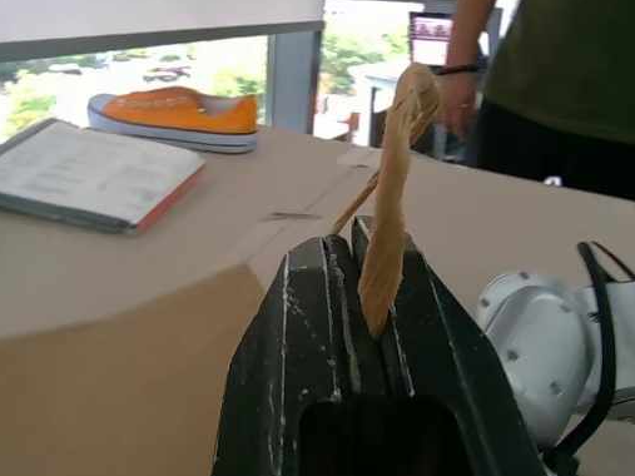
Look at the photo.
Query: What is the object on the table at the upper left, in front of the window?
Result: An orange shoe
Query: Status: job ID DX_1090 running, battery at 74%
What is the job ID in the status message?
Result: DX_1090
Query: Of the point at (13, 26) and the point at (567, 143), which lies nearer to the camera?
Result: point at (13, 26)
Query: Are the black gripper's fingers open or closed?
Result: The gripper's fingers are closed together, pinching a tan paper-like strip.
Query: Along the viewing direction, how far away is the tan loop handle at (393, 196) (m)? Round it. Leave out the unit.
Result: 0.07
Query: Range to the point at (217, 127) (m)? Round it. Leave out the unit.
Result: 0.66
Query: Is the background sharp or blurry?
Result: Slightly blurry
